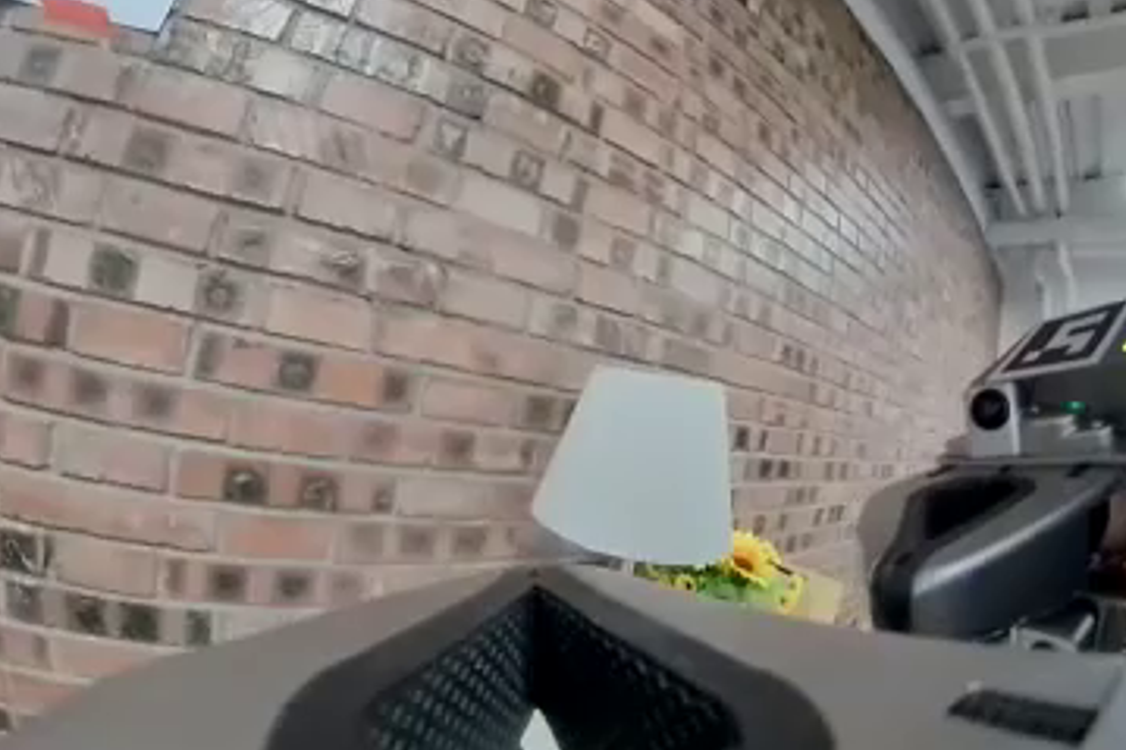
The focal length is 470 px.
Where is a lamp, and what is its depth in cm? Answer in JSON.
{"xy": [635, 466], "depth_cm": 41.1}
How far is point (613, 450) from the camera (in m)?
0.424
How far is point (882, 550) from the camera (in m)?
0.109
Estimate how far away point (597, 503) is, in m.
0.409
